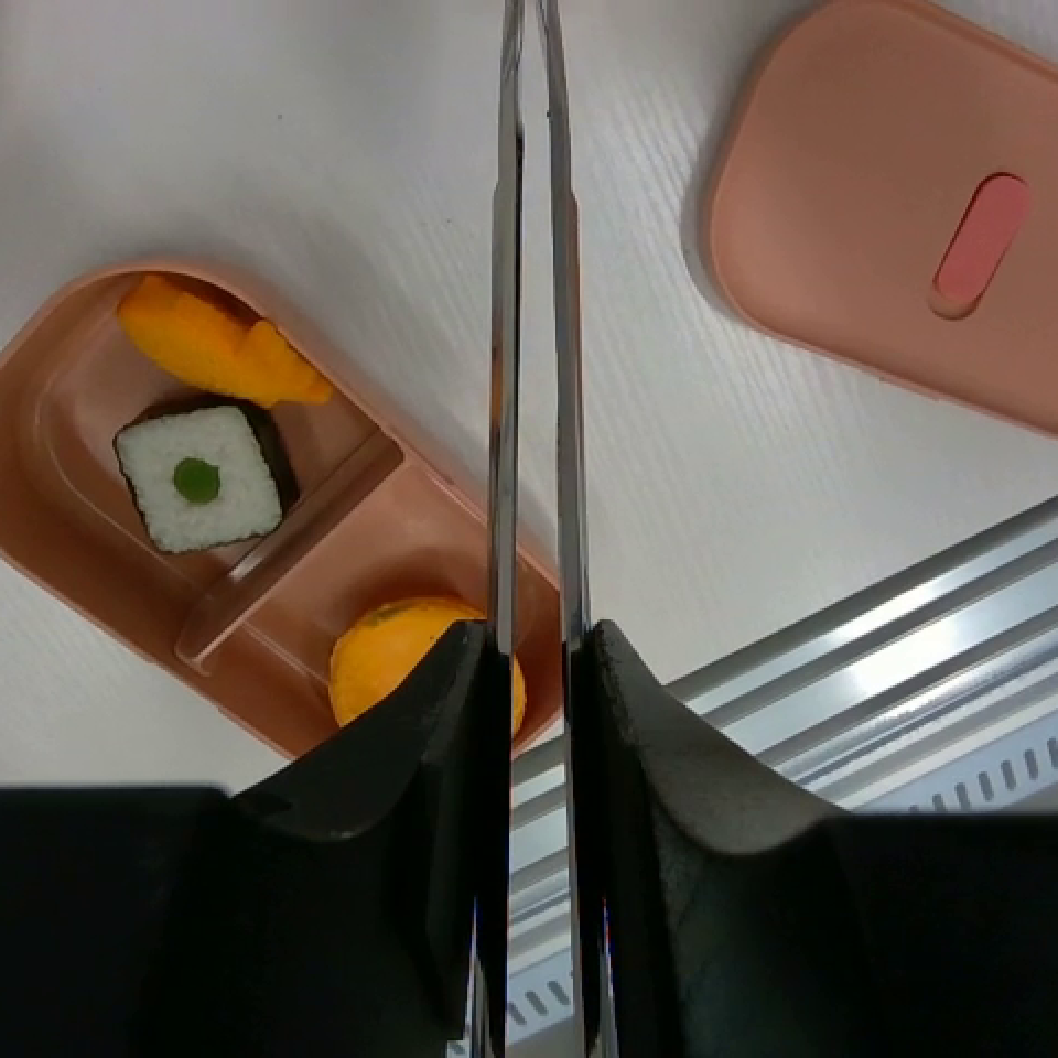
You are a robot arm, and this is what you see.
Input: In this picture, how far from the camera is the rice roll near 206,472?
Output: 25.0 centimetres
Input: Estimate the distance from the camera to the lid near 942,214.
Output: 27.3 centimetres
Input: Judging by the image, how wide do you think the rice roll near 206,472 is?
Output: 4.4 centimetres
